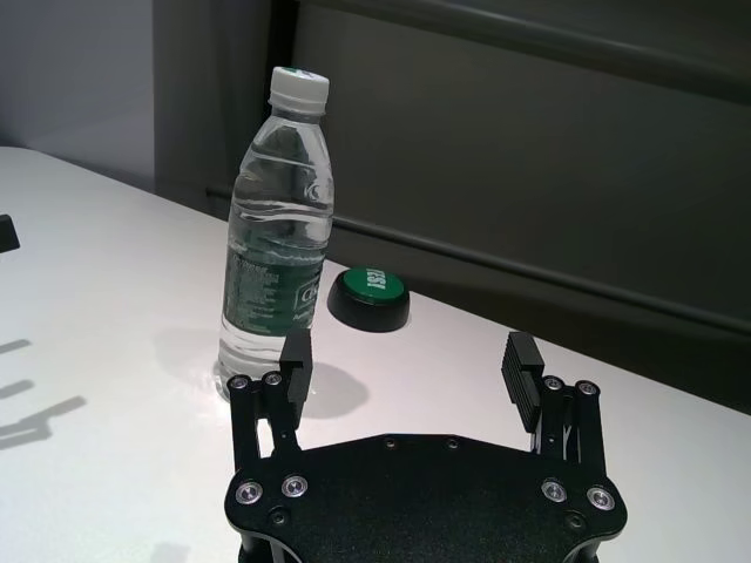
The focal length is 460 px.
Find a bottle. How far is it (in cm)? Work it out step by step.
Position in the image: (283, 194)
Endpoints: (229, 226), (328, 239)
Apparent size = sqrt((328 - 229)^2 + (239 - 226)^2) = 100 px
Physical size ≈ 6.0 cm
Distance from the camera = focal length * physical size / apparent size = 460 * 6.0 / 100 = 27.6 cm
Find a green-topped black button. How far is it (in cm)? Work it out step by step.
Position in the image: (369, 298)
Endpoints: (329, 299), (408, 299)
Apparent size = 408 - 329 = 79 px
Physical size ≈ 8.1 cm
Distance from the camera = focal length * physical size / apparent size = 460 * 8.1 / 79 = 47.2 cm
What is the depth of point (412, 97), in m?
0.895
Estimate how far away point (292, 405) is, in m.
0.142
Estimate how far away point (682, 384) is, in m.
1.023
